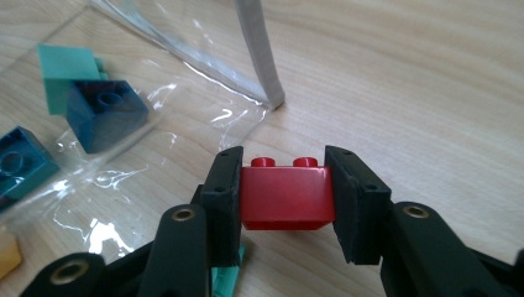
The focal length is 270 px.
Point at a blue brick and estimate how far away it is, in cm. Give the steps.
Position in the image: (108, 110)
Edge pixels: (72, 127), (131, 88)
Span in the image = √((131 - 72)² + (127 - 88)²) = 71 px
Actual span ≈ 3.9 cm
Distance from the camera = focal length × actual span / span in the image = 270 × 3.9 / 71 = 14.8 cm
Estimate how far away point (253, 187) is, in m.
0.087
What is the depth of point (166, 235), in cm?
6.0
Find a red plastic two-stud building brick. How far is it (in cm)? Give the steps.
Position in the image: (286, 192)
Edge pixels: (287, 166), (287, 229)
Span in the image = 229 - 166 = 63 px
Actual span ≈ 2.1 cm
Distance from the camera = focal length × actual span / span in the image = 270 × 2.1 / 63 = 9.0 cm
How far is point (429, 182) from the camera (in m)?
0.130
